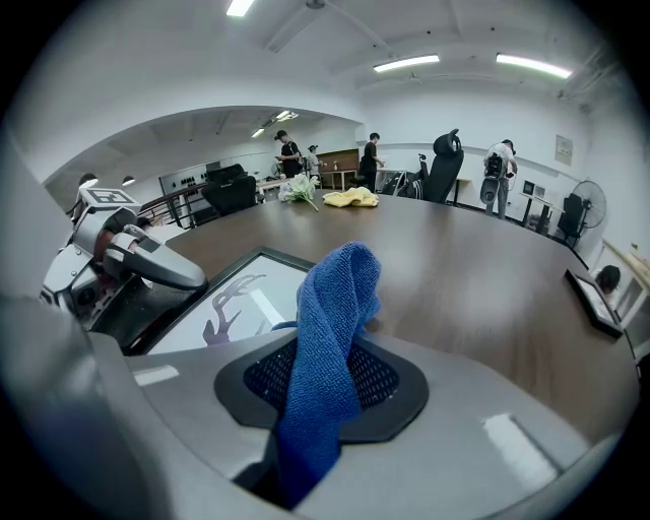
Am I right that pixel <306, 266> is closer to the camera than pixel <285, 142>, or not? Format: JSON
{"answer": true}
Work out how far pixel <269, 149> is from the camera's viewpoint. Answer in mm. Format: JSON
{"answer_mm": 5198}
Which lies at the greater depth: pixel <421, 194> or pixel <305, 314>? Format: JSON
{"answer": "pixel <421, 194>"}
does pixel <358, 139> sit further than 7800 millimetres away from the lens
Format: JSON
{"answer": false}
How far away does pixel <296, 356> sit from the point where this was shot? Answer in mm. Format: JSON
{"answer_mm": 83}
In the actual world, pixel <296, 356> is how far from pixel <306, 266>? Answer in mm. Format: JSON
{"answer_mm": 139}
What is the direct line distance between pixel <421, 194> and pixel <305, 314>? Answer in mm. Format: JSON
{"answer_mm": 1107}
